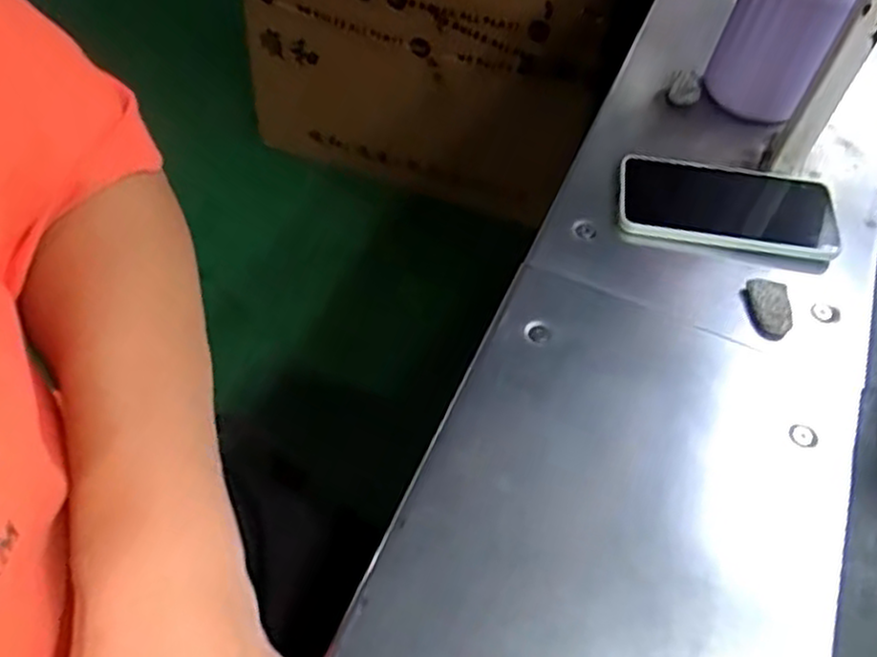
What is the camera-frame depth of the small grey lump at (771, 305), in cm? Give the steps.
Edges: (762, 278), (776, 340)
Physical size across the view ≈ 4.3 cm
Size in the image = √((776 − 762)² + (340 − 278)²) = 64 px
Focal length ≈ 760 px
Distance = focal length × physical size ÷ size in the image = 760 × 4.3 ÷ 64 = 51.1 cm
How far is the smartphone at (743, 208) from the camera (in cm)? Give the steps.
Edges: (619, 192), (837, 224)
Physical size across the view ≈ 16.5 cm
Size in the image = √((837 − 619)² + (224 − 192)²) = 220 px
Distance = focal length × physical size ÷ size in the image = 760 × 16.5 ÷ 220 = 57.0 cm
